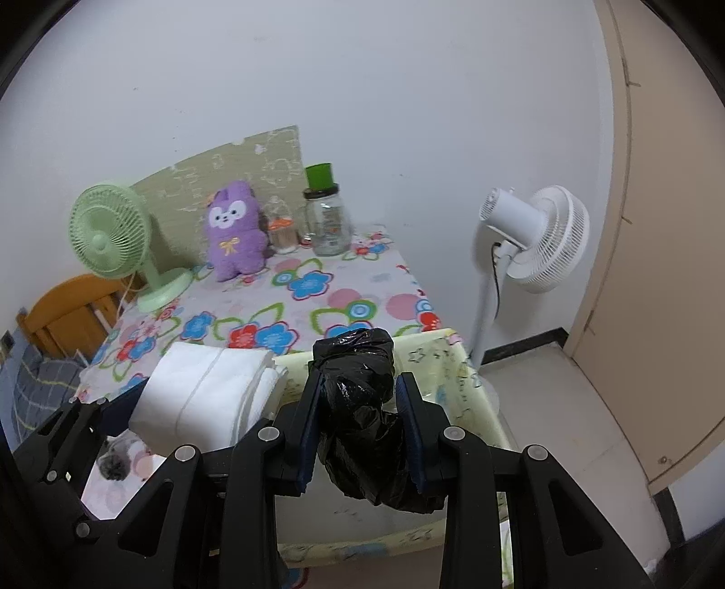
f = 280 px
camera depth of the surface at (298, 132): 53 cm.
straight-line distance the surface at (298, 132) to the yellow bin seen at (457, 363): 59 cm.
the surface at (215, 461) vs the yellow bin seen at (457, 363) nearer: The surface at (215, 461).
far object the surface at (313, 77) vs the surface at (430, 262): The surface at (430, 262).
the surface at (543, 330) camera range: 111 cm.
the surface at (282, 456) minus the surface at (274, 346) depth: -31 cm.
